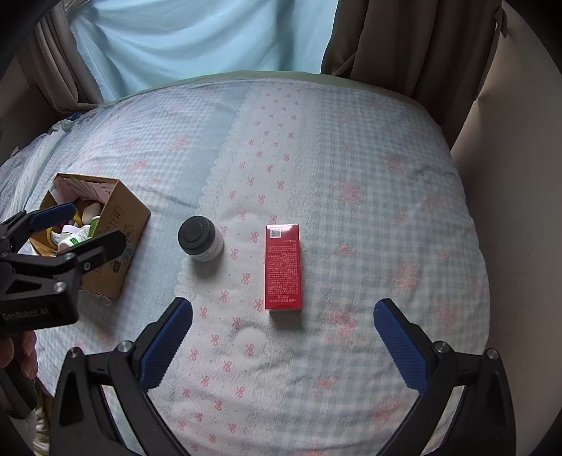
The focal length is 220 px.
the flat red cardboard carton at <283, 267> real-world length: 9.8 cm.
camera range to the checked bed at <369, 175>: 32.0 cm.
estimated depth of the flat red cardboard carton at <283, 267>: 23.4 cm.
